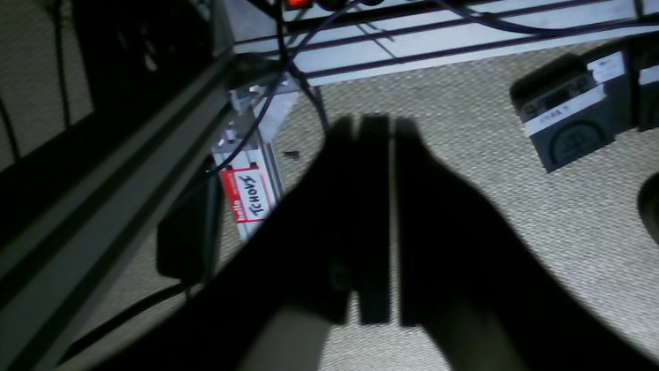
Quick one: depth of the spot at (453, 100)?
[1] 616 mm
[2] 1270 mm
1
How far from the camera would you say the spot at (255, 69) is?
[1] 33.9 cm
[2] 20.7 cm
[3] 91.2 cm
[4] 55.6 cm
4
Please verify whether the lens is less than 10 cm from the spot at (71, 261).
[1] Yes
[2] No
2
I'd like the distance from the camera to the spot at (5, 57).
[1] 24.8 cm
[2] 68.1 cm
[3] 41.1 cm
2
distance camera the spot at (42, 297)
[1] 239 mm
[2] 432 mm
1
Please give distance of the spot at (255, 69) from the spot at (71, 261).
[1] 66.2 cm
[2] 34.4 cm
2
